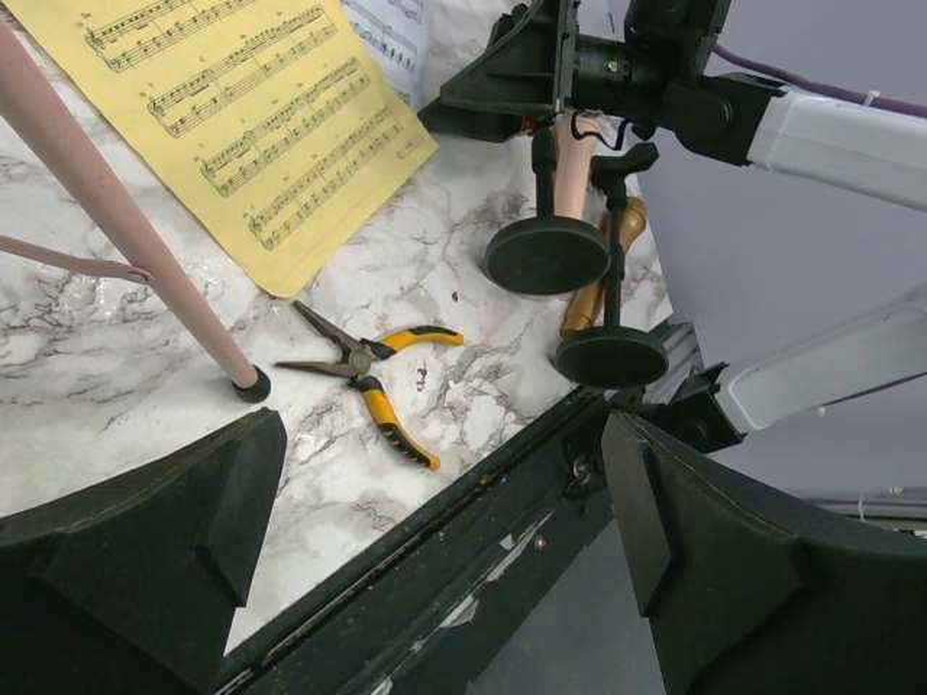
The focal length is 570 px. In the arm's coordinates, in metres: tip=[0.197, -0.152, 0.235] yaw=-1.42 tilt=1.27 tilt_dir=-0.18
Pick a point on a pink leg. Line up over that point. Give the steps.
Pink leg: at (34, 109)
Going straight down, the gripper lands at: (147, 462)
Gap right in the image: about -0.091 m
Gap up in the image: about 0.071 m
Image right, in the arm's axes = (cos(yaw), sin(yaw)) = (cos(-1.42), sin(-1.42)) = (0.150, -0.989)
Image up, in the arm's axes = (-sin(yaw), cos(yaw)) = (0.989, 0.150)
Move = gap right * image right + gap up * image up = -0.091 * (0.150, -0.989) + 0.071 * (0.989, 0.150) = (0.057, 0.101) m
Target = tip + move = (0.197, -0.152) + (0.057, 0.101) = (0.254, -0.051) m
Length of the move = sqrt(0.057^2 + 0.101^2) = 0.116 m
Lined up before moving (within 0.02 m)? 0.116 >= 0.02, so no
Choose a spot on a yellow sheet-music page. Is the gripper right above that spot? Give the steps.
Yellow sheet-music page: at (255, 104)
Going straight down, the gripper lands at: (147, 462)
Gap right in the image: about 0.031 m
Gap up in the image: about 0.233 m
Image right, in the arm's axes = (cos(yaw), sin(yaw)) = (cos(-1.42), sin(-1.42)) = (0.150, -0.989)
Image up, in the arm's axes = (-sin(yaw), cos(yaw)) = (0.989, 0.150)
Move = gap right * image right + gap up * image up = 0.031 * (0.150, -0.989) + 0.233 * (0.989, 0.150) = (0.235, 0.004) m
Target = tip + move = (0.197, -0.152) + (0.235, 0.004) = (0.432, -0.148) m
Length of the move = sqrt(0.235^2 + 0.004^2) = 0.235 m
Lined up (within 0.02 m)? 0.235 >= 0.02, so no
